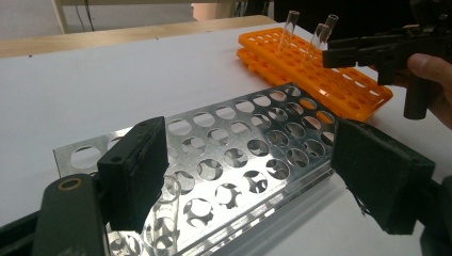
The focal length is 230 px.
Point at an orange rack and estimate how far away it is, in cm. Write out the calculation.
Pixel: (341, 88)
Edge pixels: (239, 37), (378, 107)
Size in the image = sqrt((378 - 239)^2 + (107 - 37)^2) = 156 px
Actual size ≈ 24.2 cm
Depth = focal length * actual size / size in the image = 230 * 24.2 / 156 = 35.7 cm
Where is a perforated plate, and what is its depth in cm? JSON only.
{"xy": [249, 143], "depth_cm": 19.1}
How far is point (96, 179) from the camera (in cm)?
6.6
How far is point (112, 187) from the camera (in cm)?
6.5
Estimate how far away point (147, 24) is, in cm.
198.9
